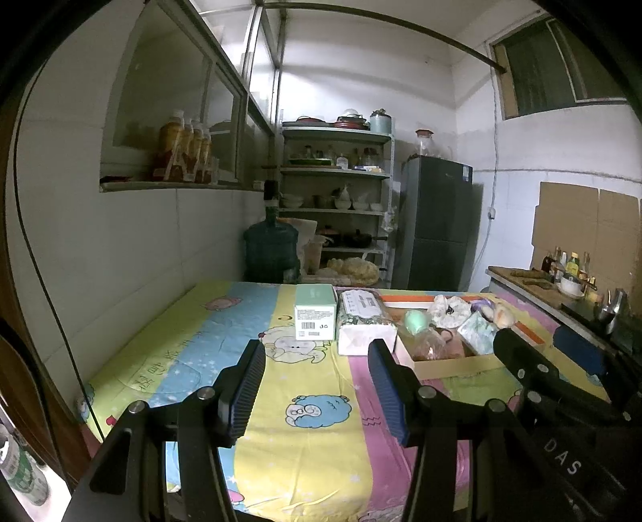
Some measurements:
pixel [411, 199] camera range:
201 cm
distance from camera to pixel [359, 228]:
239 cm
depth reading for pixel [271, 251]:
115 cm
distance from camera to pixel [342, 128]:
186 cm
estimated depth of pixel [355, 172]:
198 cm
